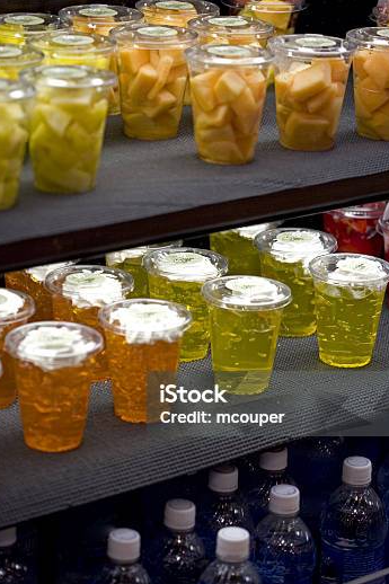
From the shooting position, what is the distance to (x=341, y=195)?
2814mm

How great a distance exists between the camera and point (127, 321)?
283 centimetres

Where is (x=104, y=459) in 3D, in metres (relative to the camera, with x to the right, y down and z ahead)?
(-0.14, 0.26, 2.77)

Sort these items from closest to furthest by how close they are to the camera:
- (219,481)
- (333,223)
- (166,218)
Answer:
(166,218) → (219,481) → (333,223)

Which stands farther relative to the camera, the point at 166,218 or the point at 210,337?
the point at 210,337

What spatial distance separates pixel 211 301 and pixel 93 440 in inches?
13.0

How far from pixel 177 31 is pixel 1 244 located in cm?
79

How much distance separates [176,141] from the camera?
3020 millimetres

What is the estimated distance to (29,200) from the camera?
2540 millimetres

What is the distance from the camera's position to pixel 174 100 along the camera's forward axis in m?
2.98

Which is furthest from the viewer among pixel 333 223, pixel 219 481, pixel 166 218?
pixel 333 223

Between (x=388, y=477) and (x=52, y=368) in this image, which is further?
(x=388, y=477)

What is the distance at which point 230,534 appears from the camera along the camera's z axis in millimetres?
2892

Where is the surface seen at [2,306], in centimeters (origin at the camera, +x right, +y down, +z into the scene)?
(-30, 2, 287)

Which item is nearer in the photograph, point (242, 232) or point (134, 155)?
point (134, 155)

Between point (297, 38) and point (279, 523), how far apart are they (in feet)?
2.84

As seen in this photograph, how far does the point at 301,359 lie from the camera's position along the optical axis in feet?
10.8

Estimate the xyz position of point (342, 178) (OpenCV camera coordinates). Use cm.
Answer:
(23, -18, 281)

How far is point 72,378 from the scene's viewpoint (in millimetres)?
2679

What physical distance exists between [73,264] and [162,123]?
43cm

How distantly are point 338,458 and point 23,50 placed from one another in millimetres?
1303

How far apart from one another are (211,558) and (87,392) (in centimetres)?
60

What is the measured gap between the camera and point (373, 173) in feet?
9.40
